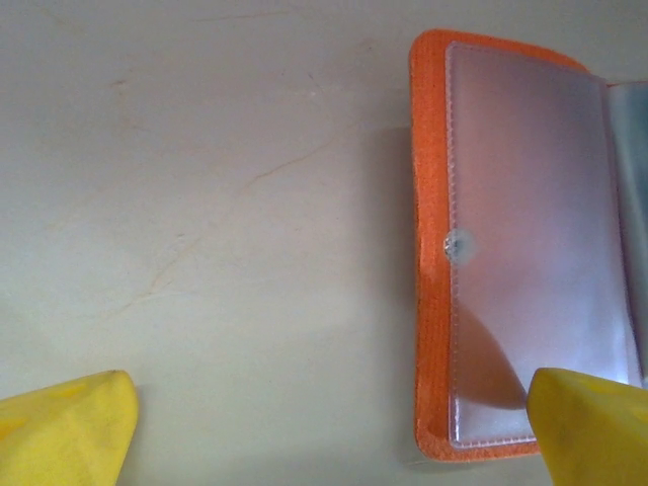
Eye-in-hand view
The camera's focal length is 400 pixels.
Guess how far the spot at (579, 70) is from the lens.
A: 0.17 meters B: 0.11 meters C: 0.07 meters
B: 0.11 meters
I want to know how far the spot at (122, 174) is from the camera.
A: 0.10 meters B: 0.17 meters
A: 0.10 meters
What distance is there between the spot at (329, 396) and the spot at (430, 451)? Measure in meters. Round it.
0.03 meters
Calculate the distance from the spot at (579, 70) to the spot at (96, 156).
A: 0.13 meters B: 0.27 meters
A: 0.13 meters
